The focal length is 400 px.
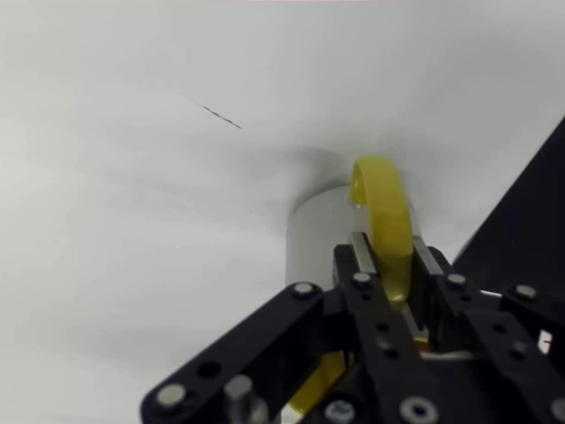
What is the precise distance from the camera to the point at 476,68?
7.00 inches

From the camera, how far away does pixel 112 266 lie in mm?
287

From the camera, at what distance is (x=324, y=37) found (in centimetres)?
17.5

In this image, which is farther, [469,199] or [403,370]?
[469,199]

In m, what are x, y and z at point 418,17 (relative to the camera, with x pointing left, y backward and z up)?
(-0.057, -0.166, 0.082)

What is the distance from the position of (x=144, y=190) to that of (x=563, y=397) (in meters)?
0.218

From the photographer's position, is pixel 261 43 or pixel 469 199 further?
pixel 469 199

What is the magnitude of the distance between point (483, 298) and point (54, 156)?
22.2 centimetres

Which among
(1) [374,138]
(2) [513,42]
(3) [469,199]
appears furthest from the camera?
(3) [469,199]

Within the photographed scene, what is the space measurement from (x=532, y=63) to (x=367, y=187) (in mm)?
95

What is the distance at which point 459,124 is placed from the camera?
19.7 cm

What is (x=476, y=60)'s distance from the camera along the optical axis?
0.176 m

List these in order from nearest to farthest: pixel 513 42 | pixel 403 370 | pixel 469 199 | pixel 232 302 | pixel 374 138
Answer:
pixel 403 370 → pixel 513 42 → pixel 374 138 → pixel 469 199 → pixel 232 302

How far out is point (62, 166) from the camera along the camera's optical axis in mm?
232

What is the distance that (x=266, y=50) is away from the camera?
0.181 m

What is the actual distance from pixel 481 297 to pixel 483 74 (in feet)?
0.375

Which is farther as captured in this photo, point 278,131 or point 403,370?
point 278,131

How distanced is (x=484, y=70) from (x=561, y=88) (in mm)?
39

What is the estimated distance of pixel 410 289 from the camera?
0.150 m

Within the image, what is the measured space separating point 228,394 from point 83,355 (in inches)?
13.57

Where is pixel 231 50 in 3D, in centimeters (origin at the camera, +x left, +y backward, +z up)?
(2.3, -18.2, 7.2)

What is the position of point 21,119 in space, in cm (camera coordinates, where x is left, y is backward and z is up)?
(13.2, -21.4, 4.7)

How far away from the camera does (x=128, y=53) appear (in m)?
0.187
